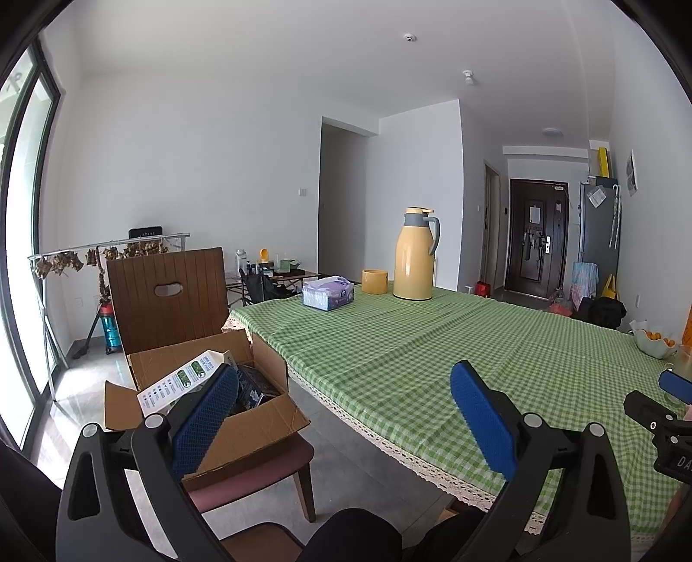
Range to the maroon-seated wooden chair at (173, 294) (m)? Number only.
0.69
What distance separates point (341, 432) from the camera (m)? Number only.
1.23
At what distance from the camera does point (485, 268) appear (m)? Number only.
3.77
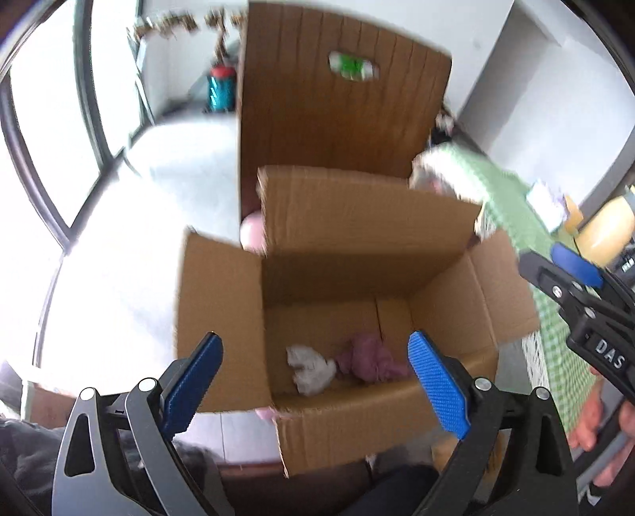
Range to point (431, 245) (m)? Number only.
0.31
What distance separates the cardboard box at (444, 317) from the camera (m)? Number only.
0.37
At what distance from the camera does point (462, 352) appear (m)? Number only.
0.32
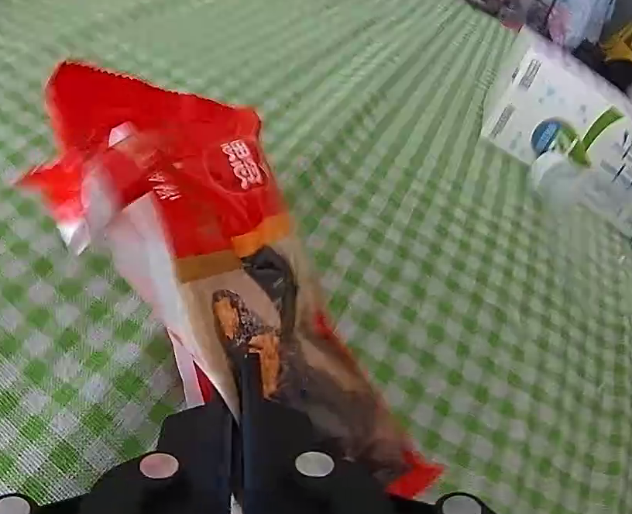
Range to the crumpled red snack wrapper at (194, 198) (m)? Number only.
0.10
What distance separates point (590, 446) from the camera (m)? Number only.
0.17
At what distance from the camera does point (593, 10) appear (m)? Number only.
1.94
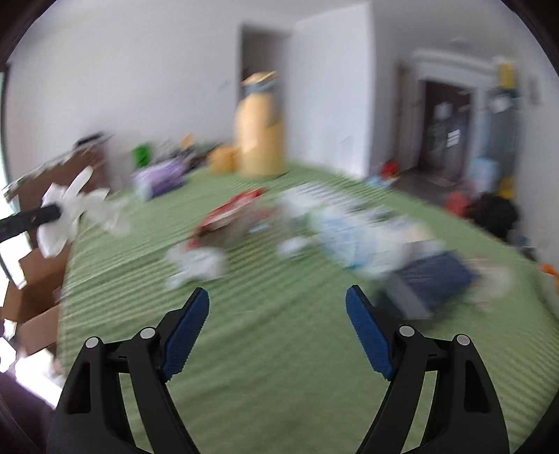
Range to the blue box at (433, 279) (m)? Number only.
0.17
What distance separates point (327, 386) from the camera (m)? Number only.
0.15
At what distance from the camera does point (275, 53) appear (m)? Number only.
2.83
